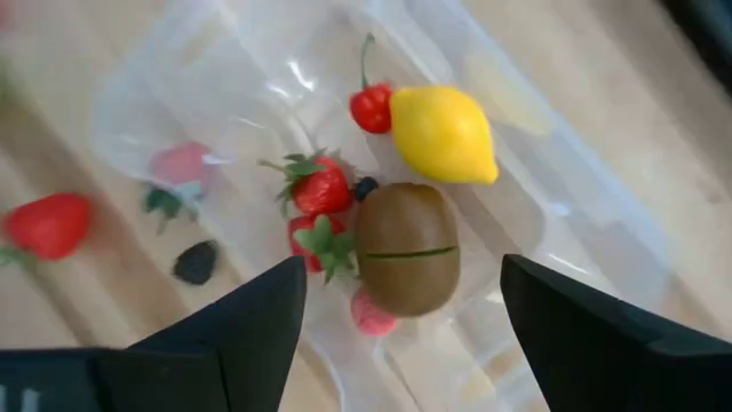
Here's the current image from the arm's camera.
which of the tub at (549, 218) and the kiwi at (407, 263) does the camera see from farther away The tub
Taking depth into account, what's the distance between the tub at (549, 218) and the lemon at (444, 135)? 8.4 cm
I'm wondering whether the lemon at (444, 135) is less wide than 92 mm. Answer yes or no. Yes
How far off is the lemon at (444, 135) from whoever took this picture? 16.9 cm
